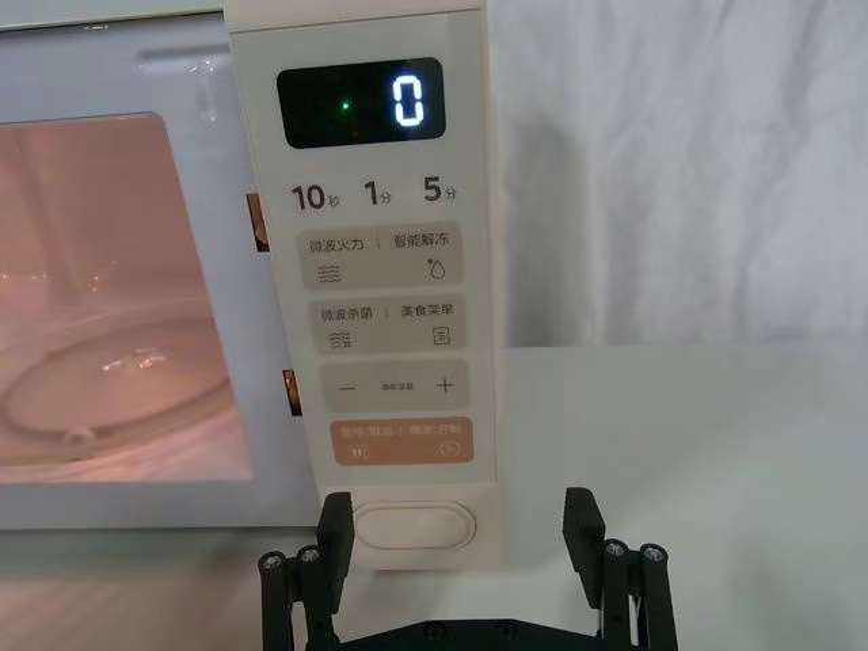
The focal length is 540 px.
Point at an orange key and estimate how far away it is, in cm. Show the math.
Position in the image: (403, 438)
Edge pixels: (333, 443), (472, 439)
Size in the image = √((472 − 333)² + (443 − 439)²) = 139 px
Physical size ≈ 5.8 cm
Depth = focal length × physical size / size in the image = 540 × 5.8 / 139 = 22.5 cm
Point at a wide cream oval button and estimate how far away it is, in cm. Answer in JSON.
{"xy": [414, 525], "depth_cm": 24.0}
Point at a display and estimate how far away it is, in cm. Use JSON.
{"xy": [361, 103], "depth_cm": 16.9}
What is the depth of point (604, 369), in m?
0.444
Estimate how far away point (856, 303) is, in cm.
52.4
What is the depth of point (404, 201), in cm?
18.1
